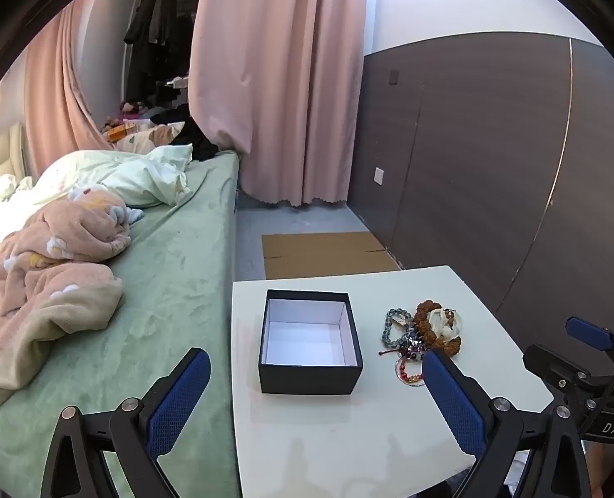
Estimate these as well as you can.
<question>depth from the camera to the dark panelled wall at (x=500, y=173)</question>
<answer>Depth: 0.622 m.</answer>
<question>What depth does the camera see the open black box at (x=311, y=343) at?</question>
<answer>0.314 m.</answer>
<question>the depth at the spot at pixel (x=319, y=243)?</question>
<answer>I'd estimate 1.417 m.</answer>
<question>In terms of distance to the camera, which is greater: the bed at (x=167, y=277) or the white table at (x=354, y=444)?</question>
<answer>The bed.</answer>
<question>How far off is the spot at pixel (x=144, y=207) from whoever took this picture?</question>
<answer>Around 0.653 m.</answer>
